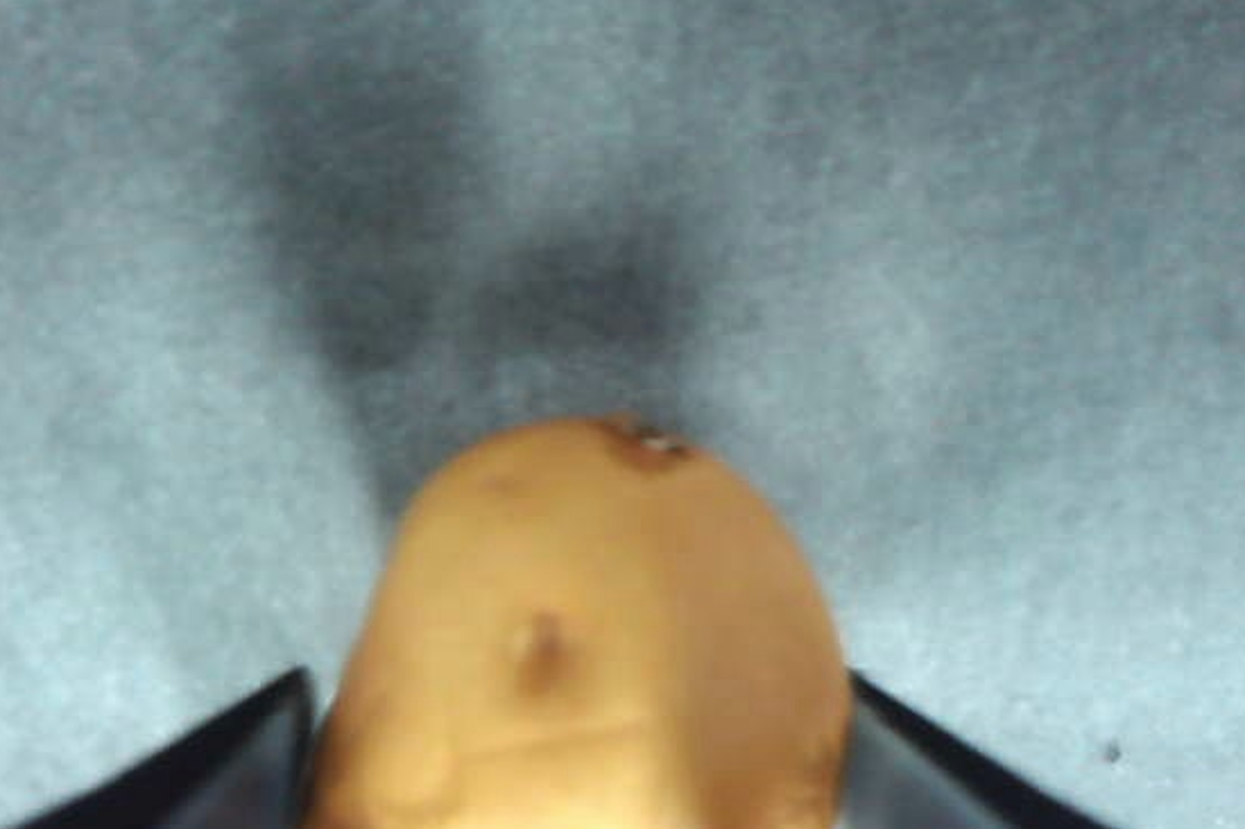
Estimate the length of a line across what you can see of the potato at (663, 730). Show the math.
Actual size ~ 5.7 cm
Edge pixels: (324, 730), (847, 730)
Apparent size = 847 - 324 = 523 px
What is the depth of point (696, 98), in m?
0.123
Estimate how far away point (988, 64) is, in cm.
12.0
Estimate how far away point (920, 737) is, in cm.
11.1
